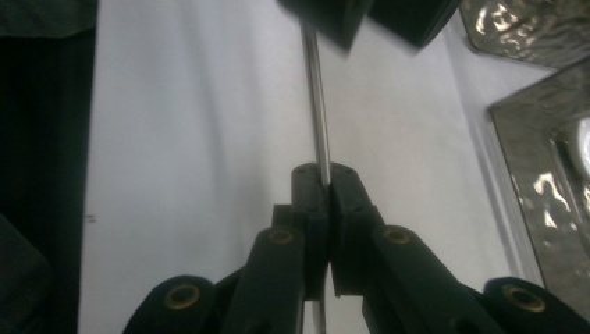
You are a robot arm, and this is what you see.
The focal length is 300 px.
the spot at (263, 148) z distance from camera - 14.0cm.
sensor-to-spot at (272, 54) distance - 15.7cm.
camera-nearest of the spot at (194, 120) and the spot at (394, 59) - The spot at (194, 120).
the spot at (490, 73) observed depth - 23.9cm.
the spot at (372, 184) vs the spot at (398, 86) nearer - The spot at (372, 184).
